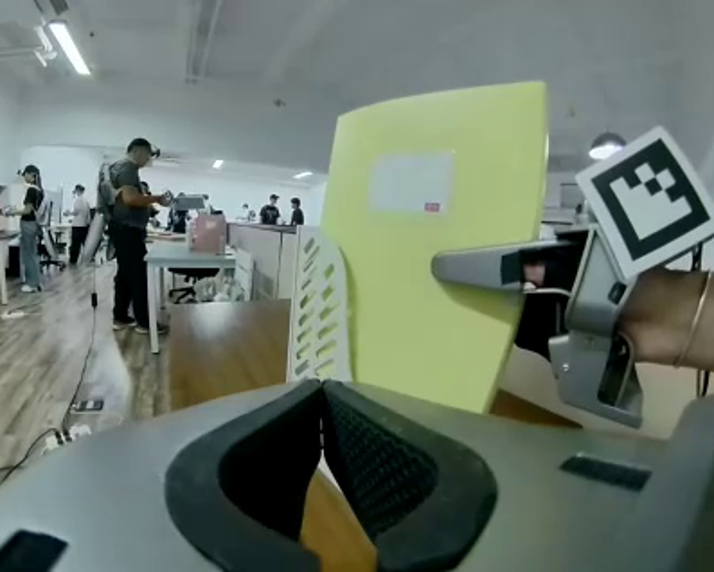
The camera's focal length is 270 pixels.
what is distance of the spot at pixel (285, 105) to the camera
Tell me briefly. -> I'd estimate 13 ft.
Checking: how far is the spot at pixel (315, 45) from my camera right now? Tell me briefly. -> 9 ft or so.
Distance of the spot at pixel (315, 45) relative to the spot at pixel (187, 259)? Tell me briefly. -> ~11 ft
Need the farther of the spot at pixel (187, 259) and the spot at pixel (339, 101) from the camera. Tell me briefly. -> That would be the spot at pixel (339, 101).
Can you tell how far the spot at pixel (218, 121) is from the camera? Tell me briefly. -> It's about 12 ft away.
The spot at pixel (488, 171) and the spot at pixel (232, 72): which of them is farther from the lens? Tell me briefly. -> It's the spot at pixel (232, 72).
